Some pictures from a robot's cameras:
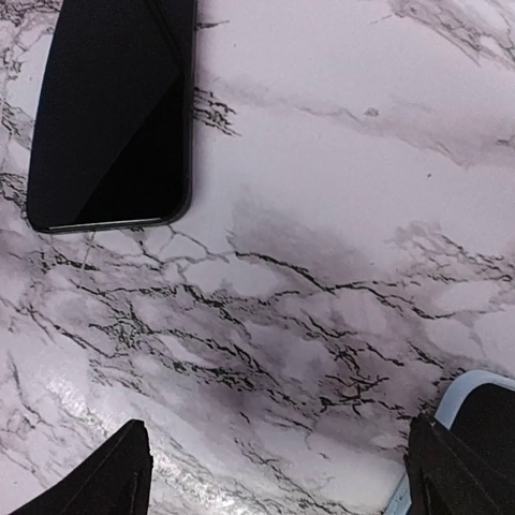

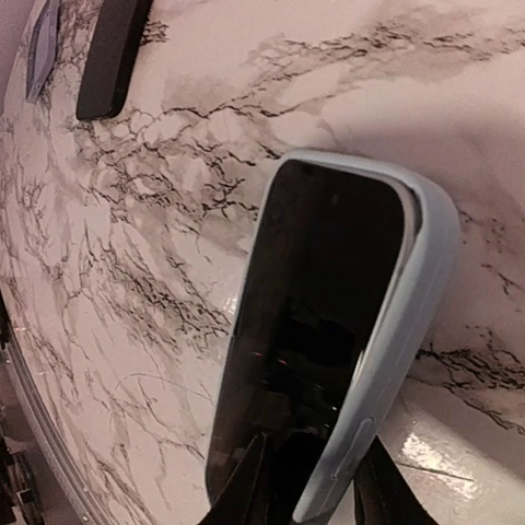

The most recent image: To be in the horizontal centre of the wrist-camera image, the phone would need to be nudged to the left.
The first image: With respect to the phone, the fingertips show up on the right side of the frame.
